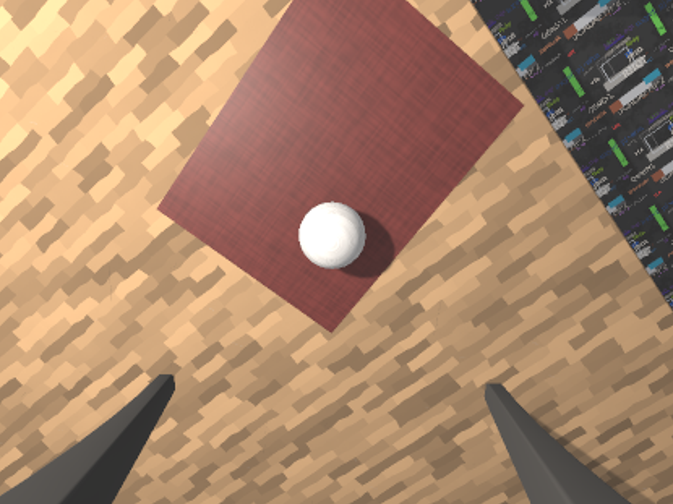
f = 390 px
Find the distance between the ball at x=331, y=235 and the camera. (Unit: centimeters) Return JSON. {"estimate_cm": 30.4}
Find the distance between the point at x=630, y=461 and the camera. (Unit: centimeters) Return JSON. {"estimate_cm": 42.1}
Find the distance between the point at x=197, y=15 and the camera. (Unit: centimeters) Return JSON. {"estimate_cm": 31.6}
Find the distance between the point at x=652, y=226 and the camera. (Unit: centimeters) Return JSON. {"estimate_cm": 107.5}
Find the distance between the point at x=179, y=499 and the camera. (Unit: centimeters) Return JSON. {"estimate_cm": 44.7}
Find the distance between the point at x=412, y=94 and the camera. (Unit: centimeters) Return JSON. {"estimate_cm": 32.8}
